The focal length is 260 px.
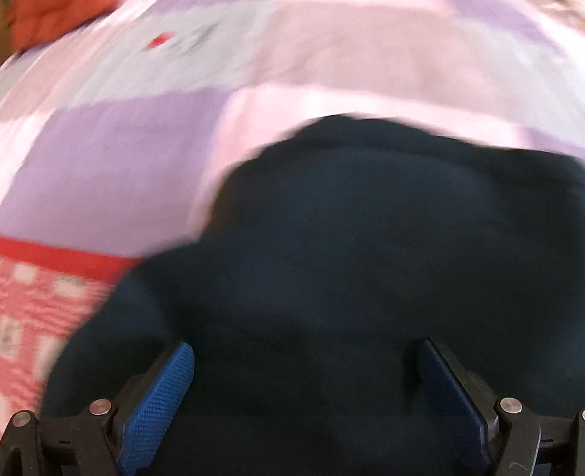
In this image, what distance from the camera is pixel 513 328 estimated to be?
106 millimetres

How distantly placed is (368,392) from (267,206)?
0.103 m

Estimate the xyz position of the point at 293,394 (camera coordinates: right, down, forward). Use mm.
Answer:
(0, 67, 104)

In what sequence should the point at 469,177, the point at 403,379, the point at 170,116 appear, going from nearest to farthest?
the point at 403,379 → the point at 469,177 → the point at 170,116

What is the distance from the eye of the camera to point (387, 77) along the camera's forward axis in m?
0.210

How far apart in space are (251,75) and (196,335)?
21.9 cm

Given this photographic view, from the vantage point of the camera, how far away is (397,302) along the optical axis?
121 mm

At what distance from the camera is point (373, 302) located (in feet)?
0.400

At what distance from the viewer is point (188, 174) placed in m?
0.185

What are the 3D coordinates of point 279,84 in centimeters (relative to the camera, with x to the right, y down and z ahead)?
(-1.3, -13.2, 21.2)

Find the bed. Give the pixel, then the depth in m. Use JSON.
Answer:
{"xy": [350, 47], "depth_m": 0.228}

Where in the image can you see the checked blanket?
[18, 329]

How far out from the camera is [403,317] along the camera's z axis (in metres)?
0.118

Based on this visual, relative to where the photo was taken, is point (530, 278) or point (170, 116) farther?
point (170, 116)

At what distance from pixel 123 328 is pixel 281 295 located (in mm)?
81

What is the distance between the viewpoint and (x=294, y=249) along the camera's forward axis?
132 mm

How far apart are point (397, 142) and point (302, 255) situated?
99 millimetres

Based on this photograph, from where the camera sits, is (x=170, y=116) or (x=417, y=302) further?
(x=170, y=116)

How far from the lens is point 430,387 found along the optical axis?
0.092 metres
